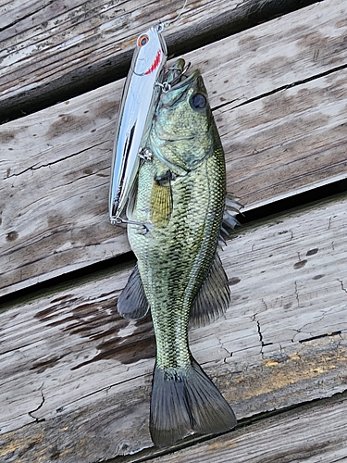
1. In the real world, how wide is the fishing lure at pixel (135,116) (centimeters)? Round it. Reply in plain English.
The physical width of the fishing lure at pixel (135,116) comes out to 2 cm.
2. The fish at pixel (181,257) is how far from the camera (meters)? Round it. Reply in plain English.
The fish at pixel (181,257) has a depth from the camera of 0.41 m.
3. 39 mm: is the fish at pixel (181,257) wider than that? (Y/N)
Y
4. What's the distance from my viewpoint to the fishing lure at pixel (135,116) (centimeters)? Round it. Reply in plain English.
In this image, the depth of the fishing lure at pixel (135,116) is roughly 40 cm.
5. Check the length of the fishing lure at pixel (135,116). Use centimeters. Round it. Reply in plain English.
The longest visible dimension of the fishing lure at pixel (135,116) is 13 cm.
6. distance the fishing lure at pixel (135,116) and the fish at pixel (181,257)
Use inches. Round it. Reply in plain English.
The real-world distance between the fishing lure at pixel (135,116) and the fish at pixel (181,257) is approximately 4 in.
